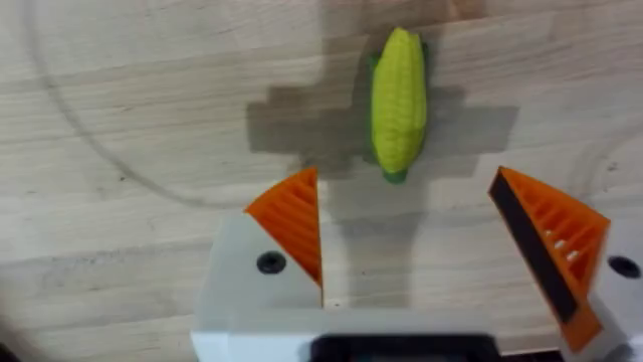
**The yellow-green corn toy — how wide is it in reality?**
3.3 cm

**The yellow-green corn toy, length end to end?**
9.2 cm

